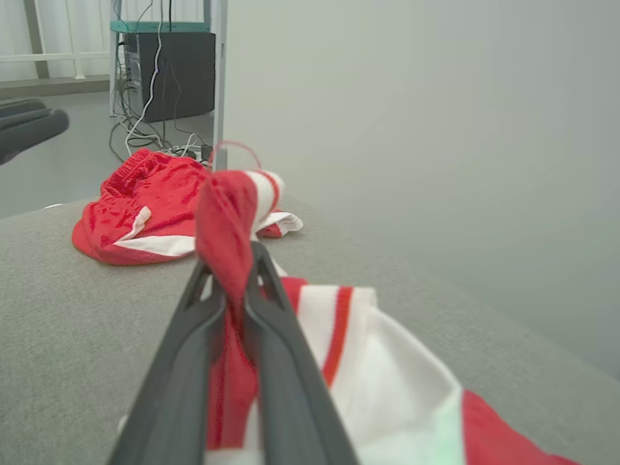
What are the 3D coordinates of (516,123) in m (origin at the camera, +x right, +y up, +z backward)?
(0.302, 0.160, -0.625)

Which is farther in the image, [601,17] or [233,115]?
[233,115]

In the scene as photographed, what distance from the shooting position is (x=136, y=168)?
1.471 feet

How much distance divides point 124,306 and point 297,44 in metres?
0.791

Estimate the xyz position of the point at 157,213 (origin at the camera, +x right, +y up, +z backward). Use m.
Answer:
(-0.162, 0.022, -0.382)

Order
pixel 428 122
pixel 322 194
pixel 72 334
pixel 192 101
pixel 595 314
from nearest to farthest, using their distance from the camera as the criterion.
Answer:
pixel 72 334 < pixel 595 314 < pixel 428 122 < pixel 322 194 < pixel 192 101

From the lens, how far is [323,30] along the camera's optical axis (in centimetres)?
83.0

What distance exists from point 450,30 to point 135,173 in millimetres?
544

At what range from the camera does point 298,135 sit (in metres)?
0.951

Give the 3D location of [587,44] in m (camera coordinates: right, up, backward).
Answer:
(0.350, 0.238, -0.548)

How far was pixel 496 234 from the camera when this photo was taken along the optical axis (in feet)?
2.226

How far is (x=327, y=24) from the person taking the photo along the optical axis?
0.819 meters

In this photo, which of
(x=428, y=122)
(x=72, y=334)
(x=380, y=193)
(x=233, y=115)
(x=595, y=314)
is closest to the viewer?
(x=72, y=334)

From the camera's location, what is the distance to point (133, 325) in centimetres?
25.3

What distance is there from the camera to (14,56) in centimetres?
257.1

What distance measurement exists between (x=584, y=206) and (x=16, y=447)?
69.9 cm

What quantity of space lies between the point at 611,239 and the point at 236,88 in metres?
0.911

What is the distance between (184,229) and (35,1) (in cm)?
331.7

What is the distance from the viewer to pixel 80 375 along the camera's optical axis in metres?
0.212

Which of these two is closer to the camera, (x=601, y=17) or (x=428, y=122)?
(x=601, y=17)

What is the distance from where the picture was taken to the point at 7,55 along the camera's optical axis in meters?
2.533

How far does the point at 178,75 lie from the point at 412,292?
2299 mm

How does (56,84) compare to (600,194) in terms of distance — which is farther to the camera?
(56,84)
